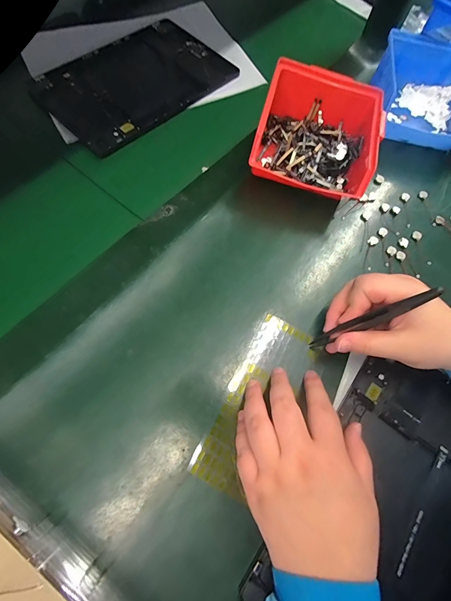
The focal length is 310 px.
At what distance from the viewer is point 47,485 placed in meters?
0.23

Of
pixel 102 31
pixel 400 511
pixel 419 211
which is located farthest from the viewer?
pixel 102 31

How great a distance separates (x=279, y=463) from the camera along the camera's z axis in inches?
8.40

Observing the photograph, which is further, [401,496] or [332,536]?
[401,496]

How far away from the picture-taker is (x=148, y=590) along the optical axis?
0.21m

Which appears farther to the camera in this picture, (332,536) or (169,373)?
(169,373)

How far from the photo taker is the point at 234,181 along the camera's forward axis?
0.34m

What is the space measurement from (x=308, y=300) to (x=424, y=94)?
1.157 feet

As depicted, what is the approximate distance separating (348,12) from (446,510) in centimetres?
68.9

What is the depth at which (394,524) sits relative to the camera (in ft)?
0.79

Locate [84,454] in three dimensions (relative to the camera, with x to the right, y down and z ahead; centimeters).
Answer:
(-10.8, 11.8, 24.0)

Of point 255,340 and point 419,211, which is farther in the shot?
point 419,211

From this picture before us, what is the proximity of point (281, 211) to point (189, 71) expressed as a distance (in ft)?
0.81

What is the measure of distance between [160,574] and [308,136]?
0.42 meters

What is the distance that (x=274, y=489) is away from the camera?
20.8 centimetres

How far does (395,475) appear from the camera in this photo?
0.25 metres

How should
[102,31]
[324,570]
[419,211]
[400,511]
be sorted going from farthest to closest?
1. [102,31]
2. [419,211]
3. [400,511]
4. [324,570]

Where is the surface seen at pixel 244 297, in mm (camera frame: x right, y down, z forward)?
(19, -4, 301)

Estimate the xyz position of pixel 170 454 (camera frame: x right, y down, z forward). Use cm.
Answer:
(-4.3, 12.1, 24.5)

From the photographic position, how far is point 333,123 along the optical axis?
0.36 meters

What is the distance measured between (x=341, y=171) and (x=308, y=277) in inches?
5.25

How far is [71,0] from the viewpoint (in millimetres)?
694

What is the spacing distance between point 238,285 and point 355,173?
183 mm
